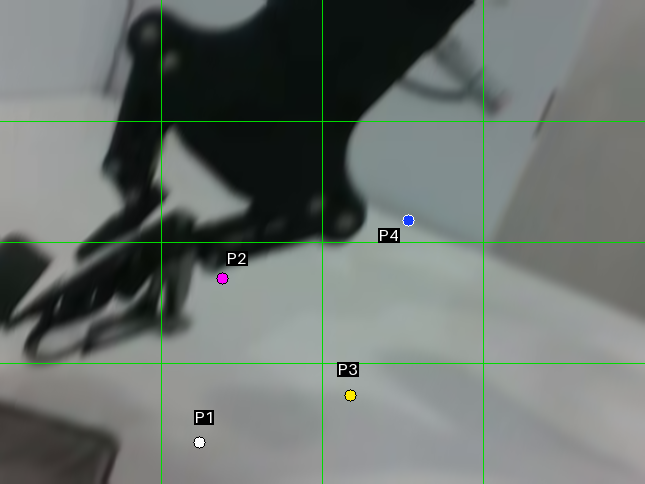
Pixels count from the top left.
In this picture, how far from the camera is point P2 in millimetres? around 572 mm
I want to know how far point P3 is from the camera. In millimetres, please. around 483 mm
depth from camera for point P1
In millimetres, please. around 386 mm
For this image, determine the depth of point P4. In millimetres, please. around 893 mm
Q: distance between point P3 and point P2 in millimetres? around 128 mm
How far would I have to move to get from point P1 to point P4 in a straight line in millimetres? around 533 mm
